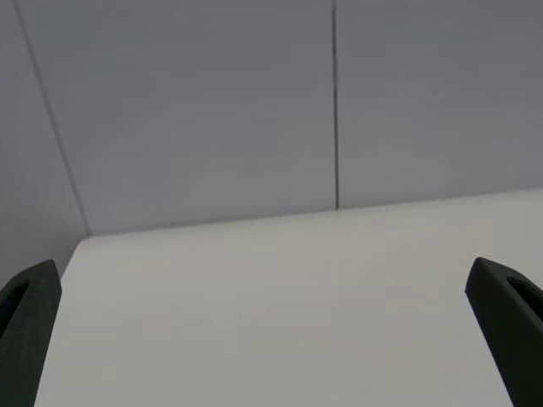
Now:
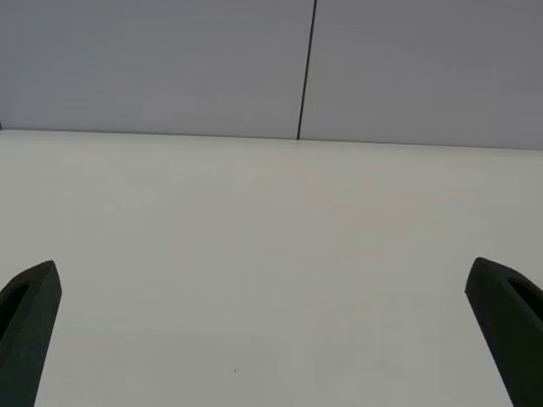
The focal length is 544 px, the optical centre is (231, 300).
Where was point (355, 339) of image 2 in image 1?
[395, 393]
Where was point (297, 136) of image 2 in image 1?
[337, 206]
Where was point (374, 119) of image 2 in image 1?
[402, 181]
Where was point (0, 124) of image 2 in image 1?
[88, 230]
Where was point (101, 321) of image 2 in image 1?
[193, 398]
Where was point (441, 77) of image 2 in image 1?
[457, 138]
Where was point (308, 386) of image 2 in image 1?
out of view
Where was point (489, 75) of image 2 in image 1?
[500, 129]
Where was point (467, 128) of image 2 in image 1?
[488, 175]
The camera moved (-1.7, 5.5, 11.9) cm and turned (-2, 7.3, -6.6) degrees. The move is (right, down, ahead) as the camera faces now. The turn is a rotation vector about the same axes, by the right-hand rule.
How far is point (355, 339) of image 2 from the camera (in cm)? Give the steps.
In image 1: (395, 393)
Lens distortion: small
Without the rotation = (395, 393) rotated by (2, -7.3, 6.6) degrees = (311, 385)
Parallax in y = 385 - 339 = 46 px
Pixels from centre = 385 - 300 = 85 px
Depth = (focal length * move down - pixels from centre * move ahead) / parallax = (544 * 5.5 - 85 * 11.9) / 46 = (2992 - 1011.5) / 46 = 1980.5 / 46 = 43.1 cm
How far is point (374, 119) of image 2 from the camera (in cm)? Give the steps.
In image 1: (402, 181)
Lens distortion: small
Without the rotation = (402, 181) rotated by (2, -7.3, 6.6) degrees = (343, 181)
Parallax in y = 181 - 119 = 62 px
Pixels from centre = 181 - 300 = -119 px
Depth = (focal length * move down - pixels from centre * move ahead) / parallax = (544 * 5.5 - (-119) * 11.9) / 62 = (2992 - (-1416.1)) / 62 = 4408.1 / 62 = 71.1 cm
